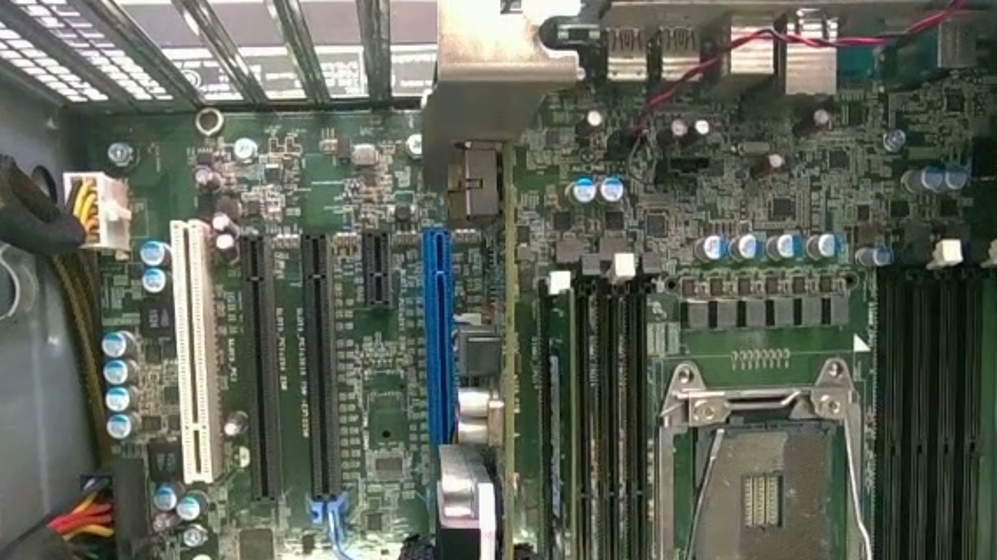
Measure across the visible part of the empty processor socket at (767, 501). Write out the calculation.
Actual span ≈ 7.3 cm
Endpoints: (659, 504), (851, 499)
Span in the image = sqrt((851 - 659)^2 + (504 - 499)^2) = 192 px
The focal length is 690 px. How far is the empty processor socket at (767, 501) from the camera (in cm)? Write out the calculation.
Depth = focal length * actual span / span in the image = 690 * 7.3 / 192 = 26.2 cm
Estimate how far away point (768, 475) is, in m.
0.249
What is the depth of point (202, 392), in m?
0.226
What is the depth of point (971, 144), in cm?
24.7
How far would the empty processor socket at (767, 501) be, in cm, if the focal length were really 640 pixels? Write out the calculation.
Depth = focal length * actual span / span in the image = 640 * 7.3 / 192 = 24.3 cm
